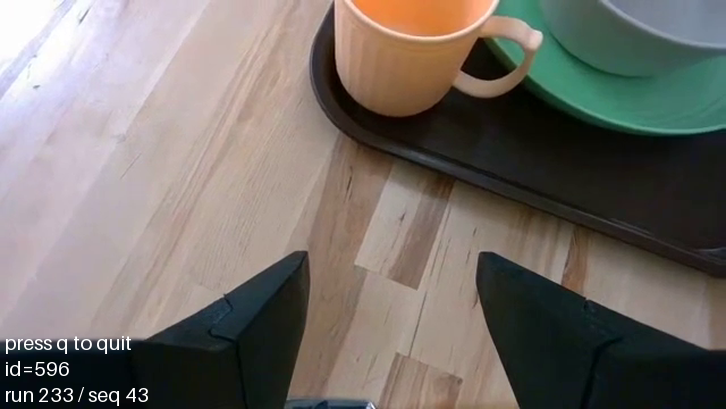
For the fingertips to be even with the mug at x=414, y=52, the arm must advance 10.4 cm.
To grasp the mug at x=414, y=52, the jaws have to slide right.
